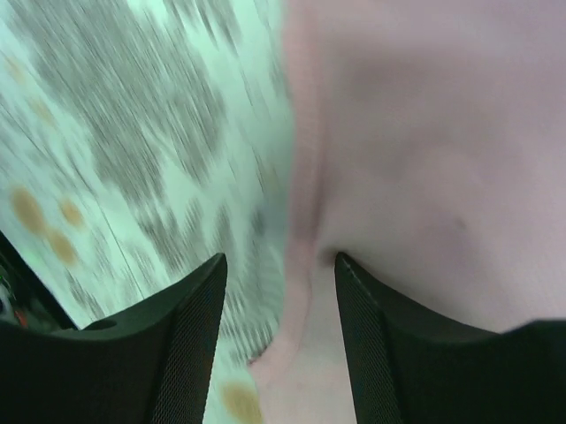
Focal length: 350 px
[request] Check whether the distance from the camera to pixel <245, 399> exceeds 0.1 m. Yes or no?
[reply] Yes.
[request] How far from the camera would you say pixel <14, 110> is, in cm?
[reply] Approximately 23.0 cm.
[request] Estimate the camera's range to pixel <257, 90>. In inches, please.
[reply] Approximately 5.8 in.
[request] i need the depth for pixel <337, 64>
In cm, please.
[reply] Approximately 12.9 cm.
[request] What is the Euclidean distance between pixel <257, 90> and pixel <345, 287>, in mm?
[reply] Approximately 88 mm.
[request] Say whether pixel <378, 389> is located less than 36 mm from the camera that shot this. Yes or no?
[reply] No.
